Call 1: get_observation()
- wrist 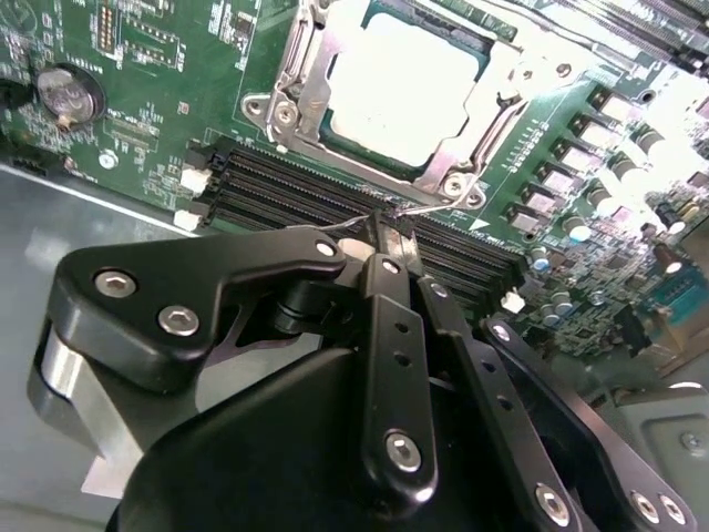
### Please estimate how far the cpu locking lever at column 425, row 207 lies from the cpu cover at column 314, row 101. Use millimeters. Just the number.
63

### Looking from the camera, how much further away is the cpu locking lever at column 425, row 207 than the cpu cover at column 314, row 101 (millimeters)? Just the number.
30

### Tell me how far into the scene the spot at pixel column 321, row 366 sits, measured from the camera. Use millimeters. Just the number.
82

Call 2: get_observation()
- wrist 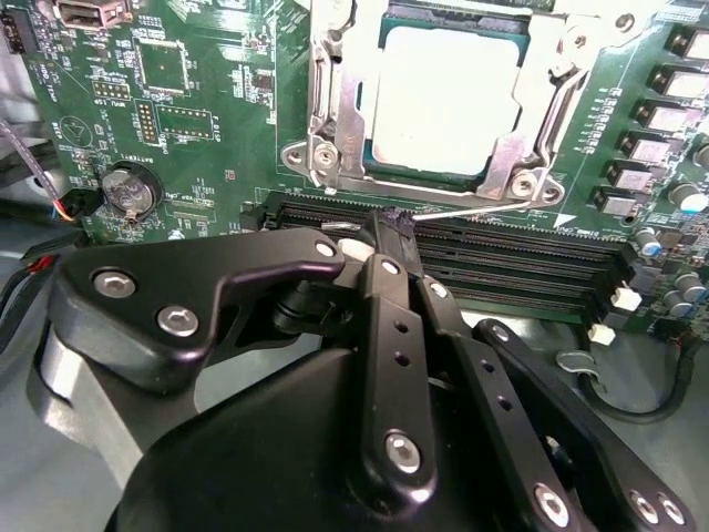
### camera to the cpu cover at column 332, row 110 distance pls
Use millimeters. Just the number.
142

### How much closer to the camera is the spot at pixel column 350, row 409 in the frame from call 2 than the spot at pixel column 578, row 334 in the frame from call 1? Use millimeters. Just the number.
153

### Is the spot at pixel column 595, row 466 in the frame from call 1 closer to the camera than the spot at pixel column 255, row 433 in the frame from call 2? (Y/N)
N

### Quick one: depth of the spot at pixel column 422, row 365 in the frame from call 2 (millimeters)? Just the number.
85

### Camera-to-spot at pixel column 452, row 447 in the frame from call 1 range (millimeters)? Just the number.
77

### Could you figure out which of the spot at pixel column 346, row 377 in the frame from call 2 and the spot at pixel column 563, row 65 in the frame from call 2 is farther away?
spot at pixel column 563, row 65 in the frame from call 2

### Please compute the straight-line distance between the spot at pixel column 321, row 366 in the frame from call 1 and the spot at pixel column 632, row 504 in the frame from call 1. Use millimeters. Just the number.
61

